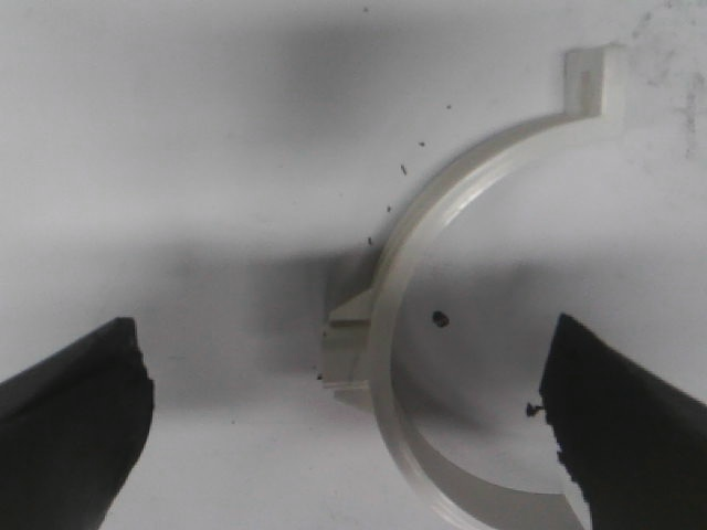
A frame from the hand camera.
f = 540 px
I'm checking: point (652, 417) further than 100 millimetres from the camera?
No
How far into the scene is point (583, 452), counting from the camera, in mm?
90 millimetres
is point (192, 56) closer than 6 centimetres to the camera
No
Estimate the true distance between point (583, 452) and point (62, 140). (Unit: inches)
5.5 inches
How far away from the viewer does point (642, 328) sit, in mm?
156 millimetres
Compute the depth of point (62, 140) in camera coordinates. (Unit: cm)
14.4 centimetres
